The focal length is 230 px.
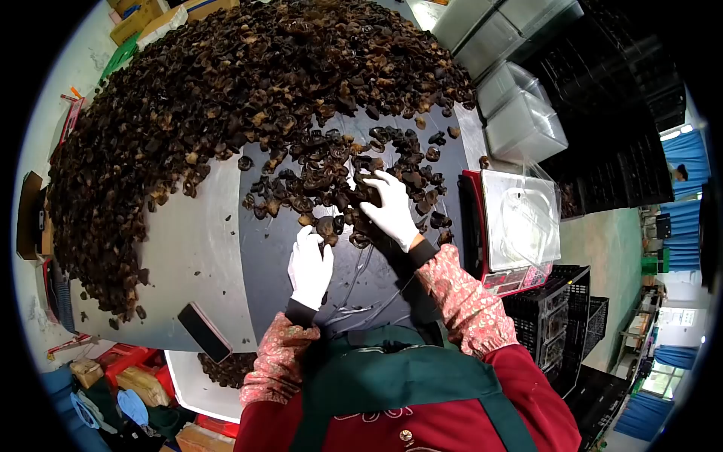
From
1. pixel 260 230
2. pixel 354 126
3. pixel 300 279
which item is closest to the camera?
pixel 300 279

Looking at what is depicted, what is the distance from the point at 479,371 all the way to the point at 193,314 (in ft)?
1.896

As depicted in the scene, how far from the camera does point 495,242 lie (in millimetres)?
439

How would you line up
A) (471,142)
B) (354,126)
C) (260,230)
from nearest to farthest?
(260,230)
(354,126)
(471,142)

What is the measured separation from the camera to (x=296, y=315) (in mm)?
395

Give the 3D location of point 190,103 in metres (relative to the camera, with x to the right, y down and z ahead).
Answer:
(-0.413, -0.312, 0.356)

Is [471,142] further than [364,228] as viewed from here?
Yes

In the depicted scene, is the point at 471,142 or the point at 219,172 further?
the point at 471,142

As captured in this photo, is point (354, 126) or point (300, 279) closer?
point (300, 279)

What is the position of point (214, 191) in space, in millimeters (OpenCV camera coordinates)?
(-351, -103, 446)

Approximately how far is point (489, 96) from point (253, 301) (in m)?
0.816

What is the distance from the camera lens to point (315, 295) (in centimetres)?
40.5

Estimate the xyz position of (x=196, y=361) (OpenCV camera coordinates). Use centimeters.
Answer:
(-80.0, 59.3, 74.3)

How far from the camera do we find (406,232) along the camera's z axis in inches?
16.21

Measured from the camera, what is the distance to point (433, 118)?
0.548 metres

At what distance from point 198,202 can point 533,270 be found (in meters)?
0.868

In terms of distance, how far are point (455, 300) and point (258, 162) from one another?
496mm

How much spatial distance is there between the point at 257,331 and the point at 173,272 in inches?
10.41

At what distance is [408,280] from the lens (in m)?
0.512

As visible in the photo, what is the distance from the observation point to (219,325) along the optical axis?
429mm

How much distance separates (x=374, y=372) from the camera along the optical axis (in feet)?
0.781

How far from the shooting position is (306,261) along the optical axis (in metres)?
0.413

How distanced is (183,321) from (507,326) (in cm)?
68.4
